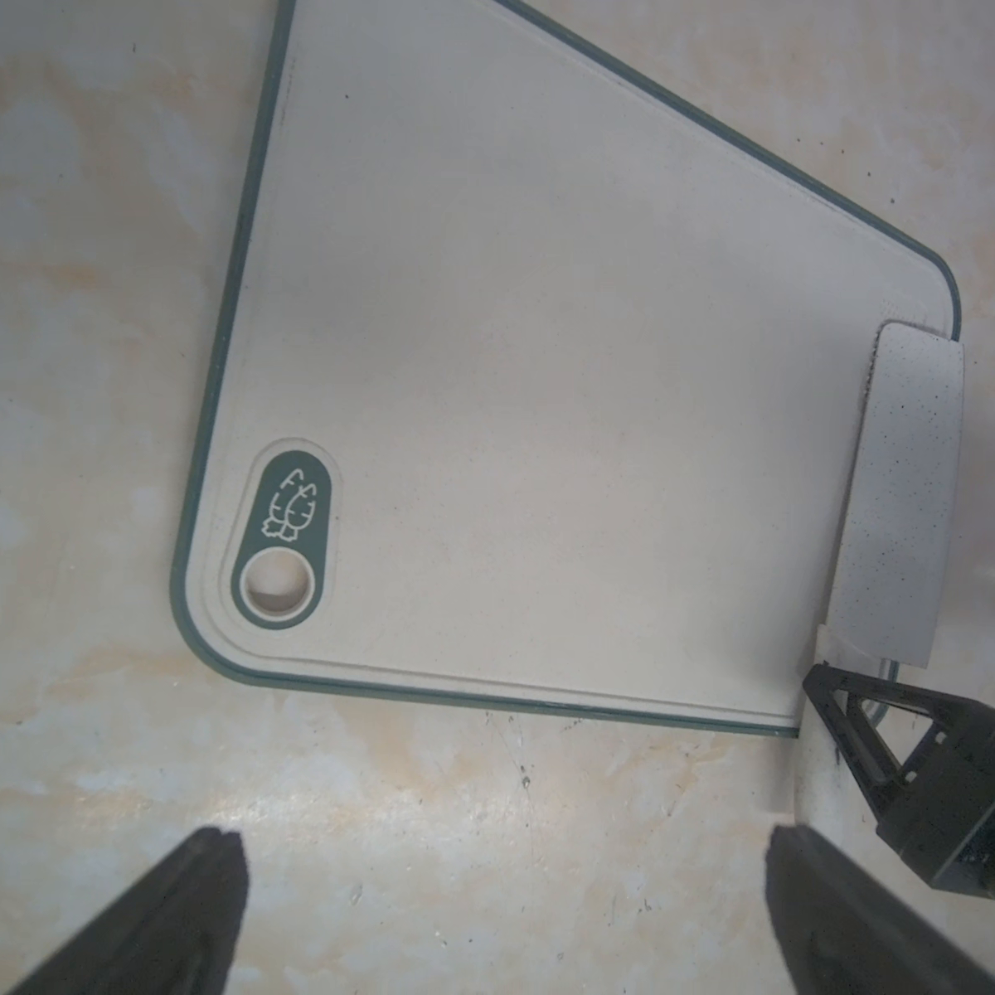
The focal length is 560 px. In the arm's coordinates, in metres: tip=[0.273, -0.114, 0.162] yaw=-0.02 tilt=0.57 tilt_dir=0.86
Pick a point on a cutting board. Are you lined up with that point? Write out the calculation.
Cutting board: at (533, 387)
Where the gripper would land: (341, 622)
Offset right in the image ≈ 0.087 m
Offset up in the image ≈ 0.096 m
Image right, in the arm's axes = (cos(yaw), sin(yaw)) = (cos(-0.02), sin(-0.02)) = (1.000, -0.020)
Image up, in the arm's axes = (-sin(yaw), cos(yaw)) = (0.020, 1.000)
Move = offset right * image right + offset up * image up = 0.087 * (1.000, -0.020) + 0.096 * (0.020, 1.000) = (0.089, 0.094) m
Goal = tip + move = (0.273, -0.114) + (0.089, 0.094) = (0.362, -0.020) m
Distance to move = sqrt(0.089^2 + 0.094^2) = 0.129 m
Lined up (within 0.02 m)? 0.129 >= 0.02, so no
